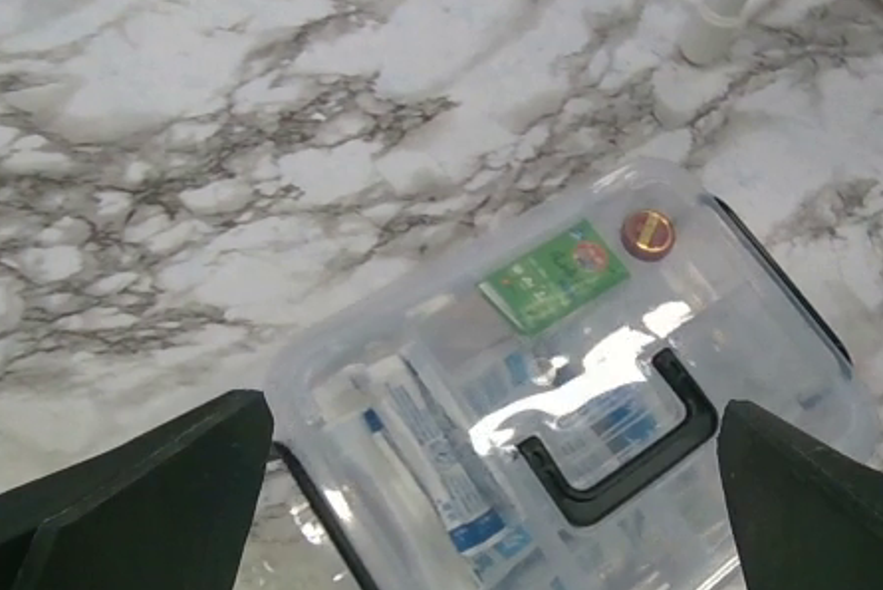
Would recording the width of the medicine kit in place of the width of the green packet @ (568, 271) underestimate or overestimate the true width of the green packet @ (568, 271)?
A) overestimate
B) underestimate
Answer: A)
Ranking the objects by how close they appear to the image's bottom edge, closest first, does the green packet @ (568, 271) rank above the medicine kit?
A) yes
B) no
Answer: B)
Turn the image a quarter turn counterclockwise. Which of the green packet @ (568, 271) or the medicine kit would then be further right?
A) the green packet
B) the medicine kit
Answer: B)
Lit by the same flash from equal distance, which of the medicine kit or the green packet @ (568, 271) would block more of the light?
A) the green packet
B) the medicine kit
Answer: B)
